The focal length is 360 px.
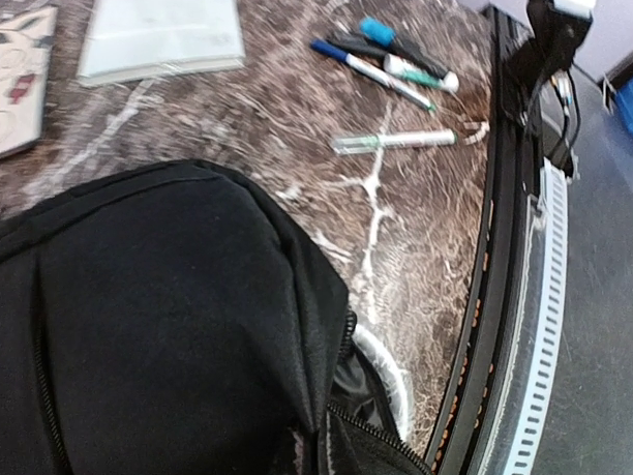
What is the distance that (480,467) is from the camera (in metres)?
0.23

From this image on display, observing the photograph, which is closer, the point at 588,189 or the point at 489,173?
the point at 489,173

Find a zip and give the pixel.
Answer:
(379, 434)

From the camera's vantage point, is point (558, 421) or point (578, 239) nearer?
point (558, 421)

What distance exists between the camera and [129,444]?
13.1 cm

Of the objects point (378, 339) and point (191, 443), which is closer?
point (191, 443)

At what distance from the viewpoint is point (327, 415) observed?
87 mm

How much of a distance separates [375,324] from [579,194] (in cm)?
33.5

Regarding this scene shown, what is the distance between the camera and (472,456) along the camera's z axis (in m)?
0.23

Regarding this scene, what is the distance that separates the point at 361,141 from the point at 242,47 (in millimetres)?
154

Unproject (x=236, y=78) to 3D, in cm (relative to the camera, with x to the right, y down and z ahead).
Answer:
(-7.2, -14.6, 29.7)

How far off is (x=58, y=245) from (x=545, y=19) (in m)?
0.49

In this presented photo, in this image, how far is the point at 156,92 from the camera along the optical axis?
27.4 cm

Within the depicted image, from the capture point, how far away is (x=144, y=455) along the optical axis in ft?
0.43

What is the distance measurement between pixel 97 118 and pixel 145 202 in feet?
0.42

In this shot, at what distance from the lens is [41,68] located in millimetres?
237

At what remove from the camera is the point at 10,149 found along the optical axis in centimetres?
20.7

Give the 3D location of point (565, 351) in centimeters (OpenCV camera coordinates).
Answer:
(25.2, 11.3, 28.5)
